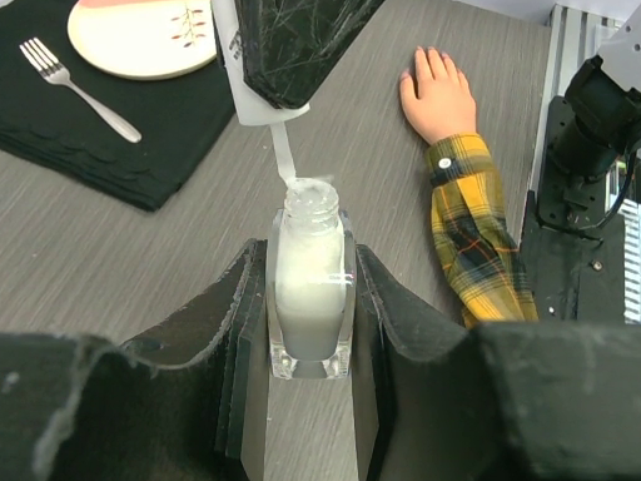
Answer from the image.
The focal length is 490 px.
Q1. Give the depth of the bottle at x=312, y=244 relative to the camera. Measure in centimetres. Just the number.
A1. 11.2

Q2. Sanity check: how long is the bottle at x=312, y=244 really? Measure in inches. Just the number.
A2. 1.9

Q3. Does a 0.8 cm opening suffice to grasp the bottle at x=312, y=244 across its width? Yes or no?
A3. no

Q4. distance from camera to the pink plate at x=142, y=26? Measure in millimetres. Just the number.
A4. 622

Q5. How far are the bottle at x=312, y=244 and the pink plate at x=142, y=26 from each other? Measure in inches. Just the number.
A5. 23.6

